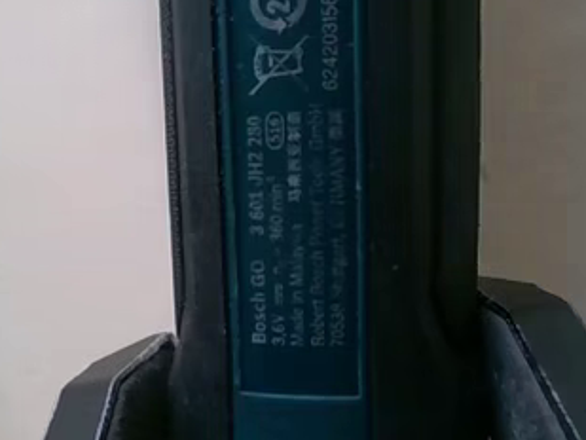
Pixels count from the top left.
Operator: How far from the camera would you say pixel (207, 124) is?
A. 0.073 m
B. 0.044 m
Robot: A.
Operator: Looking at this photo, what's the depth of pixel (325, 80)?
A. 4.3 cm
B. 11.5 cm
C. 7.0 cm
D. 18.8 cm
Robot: C.
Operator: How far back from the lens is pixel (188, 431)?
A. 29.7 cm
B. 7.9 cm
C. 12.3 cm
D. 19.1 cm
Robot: B.
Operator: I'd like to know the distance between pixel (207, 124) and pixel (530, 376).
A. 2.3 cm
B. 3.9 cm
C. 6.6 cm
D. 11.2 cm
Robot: B.
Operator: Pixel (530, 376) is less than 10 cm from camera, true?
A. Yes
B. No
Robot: A.
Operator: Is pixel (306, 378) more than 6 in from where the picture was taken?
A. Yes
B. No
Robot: B.
